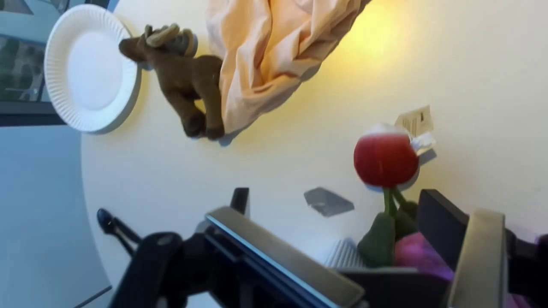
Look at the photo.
Measured in 3D, the distance from the red round plush toy located at (385, 158) to the brown moose plush located at (184, 76) is 12.2 inches.
In this image, the depth of the spot at (434, 203) is roughly 5.3 inches.
The segment joining the spot at (434, 203) and the spot at (506, 198) has a length of 13.3 inches.
As the crow flies, the spot at (492, 37) to the spot at (528, 184) is 7.2 inches.
Between the spot at (252, 204) and the spot at (506, 198), the greater distance from the camera belongs to the spot at (252, 204).
From the viewpoint of this photo, the brown moose plush located at (184, 76) is 18.6 inches away.
Given the red round plush toy located at (385, 158) and the spot at (324, 160), the farther one from the lens is the spot at (324, 160).
Depth comparison of the spot at (103, 118) and the spot at (528, 184): the farther is the spot at (103, 118).
